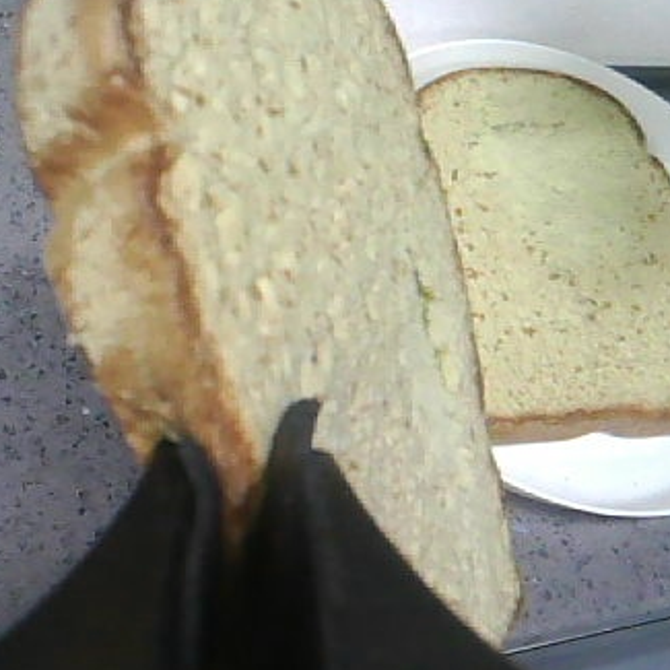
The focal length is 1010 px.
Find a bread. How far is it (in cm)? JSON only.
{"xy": [607, 332], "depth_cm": 31.7}
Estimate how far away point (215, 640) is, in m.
0.107
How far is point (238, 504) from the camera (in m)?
0.114
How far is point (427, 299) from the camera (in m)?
0.173
